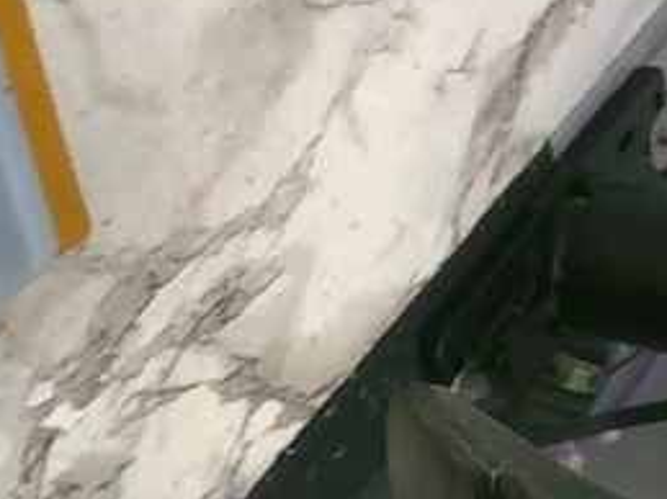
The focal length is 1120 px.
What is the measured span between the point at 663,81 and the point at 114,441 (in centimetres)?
33.6

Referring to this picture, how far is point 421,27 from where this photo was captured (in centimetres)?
36.9

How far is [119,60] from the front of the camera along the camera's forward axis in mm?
263

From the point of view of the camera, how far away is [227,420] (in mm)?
323

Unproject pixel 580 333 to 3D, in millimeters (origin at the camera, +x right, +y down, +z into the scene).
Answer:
(98, 34, 472)

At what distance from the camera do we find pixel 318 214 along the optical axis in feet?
1.122

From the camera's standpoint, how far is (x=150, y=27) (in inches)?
10.63

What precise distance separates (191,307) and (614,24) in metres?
0.269

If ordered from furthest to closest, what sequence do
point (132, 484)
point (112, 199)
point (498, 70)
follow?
point (498, 70) > point (132, 484) > point (112, 199)

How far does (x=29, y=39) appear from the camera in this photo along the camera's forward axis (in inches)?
9.29

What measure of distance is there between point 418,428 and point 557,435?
0.387 m

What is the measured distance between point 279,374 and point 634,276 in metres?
0.160

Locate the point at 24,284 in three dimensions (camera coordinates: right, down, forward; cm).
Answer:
(-6.6, 0.7, 23.1)

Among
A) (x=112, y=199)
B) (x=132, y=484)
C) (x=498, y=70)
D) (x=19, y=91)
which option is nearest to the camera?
(x=19, y=91)

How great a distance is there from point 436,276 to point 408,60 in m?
0.083

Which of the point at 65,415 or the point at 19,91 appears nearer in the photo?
the point at 19,91

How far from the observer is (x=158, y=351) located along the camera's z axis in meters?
0.294

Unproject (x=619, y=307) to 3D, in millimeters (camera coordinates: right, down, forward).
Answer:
(106, 22, 441)

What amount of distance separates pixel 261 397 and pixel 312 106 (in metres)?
0.088

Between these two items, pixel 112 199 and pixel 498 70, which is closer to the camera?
pixel 112 199

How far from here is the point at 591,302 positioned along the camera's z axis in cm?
44.8

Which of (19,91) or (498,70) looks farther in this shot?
(498,70)

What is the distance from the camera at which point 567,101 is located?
0.468 meters
